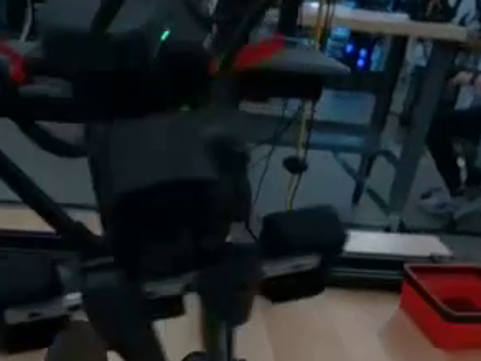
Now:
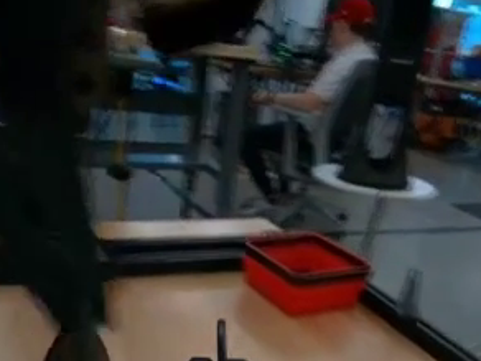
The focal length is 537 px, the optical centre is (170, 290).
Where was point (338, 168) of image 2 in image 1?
out of view
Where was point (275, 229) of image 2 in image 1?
[443, 251]
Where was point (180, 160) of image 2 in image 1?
[360, 143]
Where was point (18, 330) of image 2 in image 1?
[188, 323]
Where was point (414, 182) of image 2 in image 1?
out of view
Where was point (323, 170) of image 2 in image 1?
out of view
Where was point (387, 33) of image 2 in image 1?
out of view
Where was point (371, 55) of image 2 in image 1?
out of view
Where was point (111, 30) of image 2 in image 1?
moved
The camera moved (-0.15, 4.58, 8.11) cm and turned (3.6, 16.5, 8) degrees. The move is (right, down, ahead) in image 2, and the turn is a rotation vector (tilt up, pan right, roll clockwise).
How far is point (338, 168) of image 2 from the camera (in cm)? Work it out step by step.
Match in image 1: out of view, so can't triangulate
Estimated depth ≈ 188.3 cm
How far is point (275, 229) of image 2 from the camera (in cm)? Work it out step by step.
Match in image 1: (443, 251)
Lens distortion: small
With the camera's turn undone = (443, 251) rotated by (-3.6, -16.5, -8) degrees = (264, 263)
Disparity in y = 263 - 229 = 34 px
Pixels from centre = 263 - 290 = -27 px
Depth = (focal length * move down - pixels from centre * move ahead) / disparity = (537 * 4.58 - (-27) * 8.11) / 34 = (2459.46 - (-218.97)) / 34 = 2678.43 / 34 = 78.8 cm
